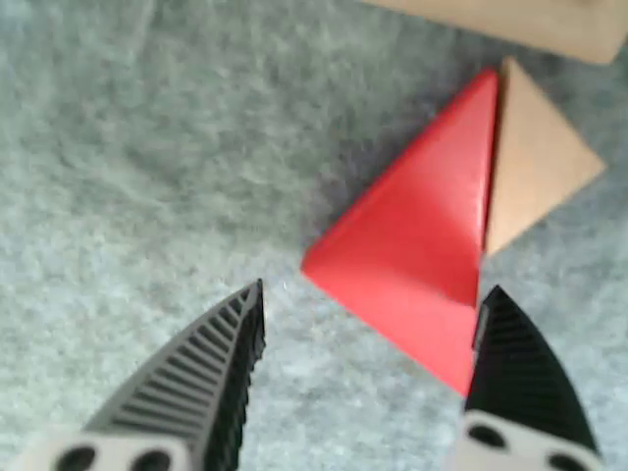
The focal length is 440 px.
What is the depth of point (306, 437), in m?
0.17
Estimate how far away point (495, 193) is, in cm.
11.6
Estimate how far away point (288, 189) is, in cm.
12.9
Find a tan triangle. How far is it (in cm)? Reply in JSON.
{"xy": [534, 177], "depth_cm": 11.4}
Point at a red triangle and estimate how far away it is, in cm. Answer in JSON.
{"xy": [421, 264], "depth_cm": 12.4}
